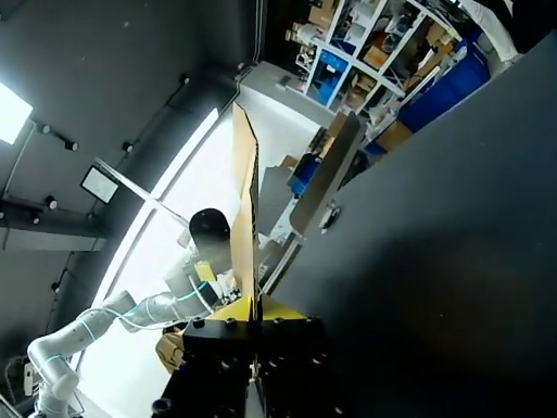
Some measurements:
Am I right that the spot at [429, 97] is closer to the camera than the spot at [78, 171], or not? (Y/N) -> Y
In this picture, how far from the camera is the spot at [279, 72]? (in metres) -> Around 3.57m.
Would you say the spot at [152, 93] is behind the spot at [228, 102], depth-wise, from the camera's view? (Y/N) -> N
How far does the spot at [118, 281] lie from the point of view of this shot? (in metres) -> It's roughly 3.00m from the lens.
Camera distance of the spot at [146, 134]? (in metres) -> The camera is 3.14m from the spot at [146, 134].
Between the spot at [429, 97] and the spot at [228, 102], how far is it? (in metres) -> Roughly 3.12m.
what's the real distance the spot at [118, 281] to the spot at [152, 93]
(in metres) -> Around 3.08m.
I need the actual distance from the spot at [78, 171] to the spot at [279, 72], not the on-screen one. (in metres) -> Around 3.59m, point to point.
